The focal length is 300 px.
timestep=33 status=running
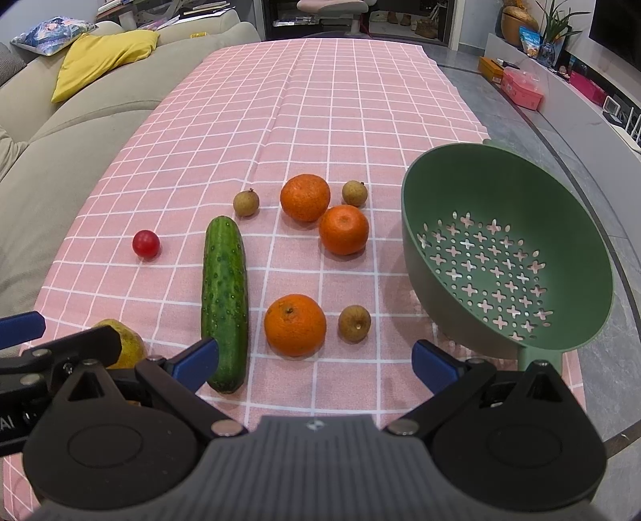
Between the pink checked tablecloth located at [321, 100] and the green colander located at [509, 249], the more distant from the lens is the pink checked tablecloth.
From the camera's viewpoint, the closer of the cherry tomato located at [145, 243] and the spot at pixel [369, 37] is the cherry tomato located at [145, 243].
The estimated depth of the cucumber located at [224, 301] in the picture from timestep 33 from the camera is 20.7 cm.
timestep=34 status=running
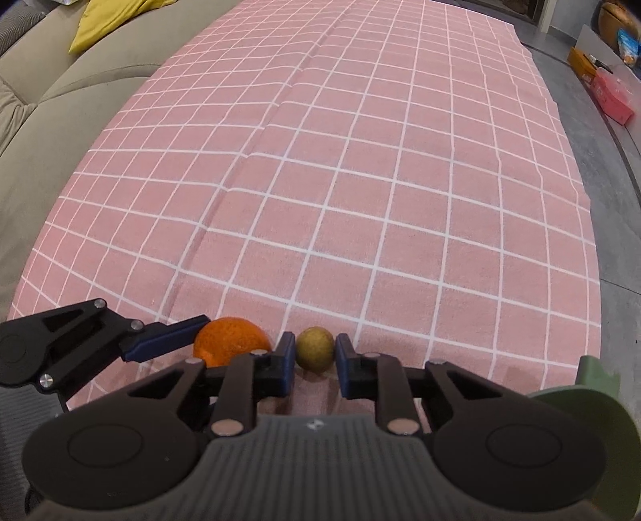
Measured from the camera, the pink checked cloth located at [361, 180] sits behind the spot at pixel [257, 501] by 19.3 cm.
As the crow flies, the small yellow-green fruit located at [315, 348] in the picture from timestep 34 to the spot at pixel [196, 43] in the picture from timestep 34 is 55.9 cm.
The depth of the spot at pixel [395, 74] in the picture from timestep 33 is 51.9 cm.
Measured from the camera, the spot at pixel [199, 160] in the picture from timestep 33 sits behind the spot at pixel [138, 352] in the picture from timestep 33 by 17.8 cm.
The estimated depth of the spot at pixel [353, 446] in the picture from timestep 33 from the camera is 5.0 cm.
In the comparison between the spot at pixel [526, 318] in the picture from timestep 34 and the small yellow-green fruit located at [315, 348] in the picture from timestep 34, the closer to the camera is the small yellow-green fruit located at [315, 348] in the picture from timestep 34.
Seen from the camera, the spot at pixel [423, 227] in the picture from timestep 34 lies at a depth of 20.9 cm.
